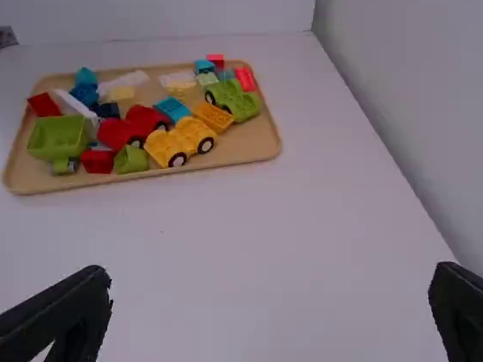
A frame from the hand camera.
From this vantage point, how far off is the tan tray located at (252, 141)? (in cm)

52.7 cm

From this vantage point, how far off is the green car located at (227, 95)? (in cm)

56.6 cm

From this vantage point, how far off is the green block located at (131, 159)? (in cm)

45.0 cm

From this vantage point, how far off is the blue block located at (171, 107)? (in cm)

53.8 cm

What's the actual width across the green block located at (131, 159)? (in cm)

4.6 cm

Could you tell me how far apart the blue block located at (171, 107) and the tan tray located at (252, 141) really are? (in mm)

142 mm

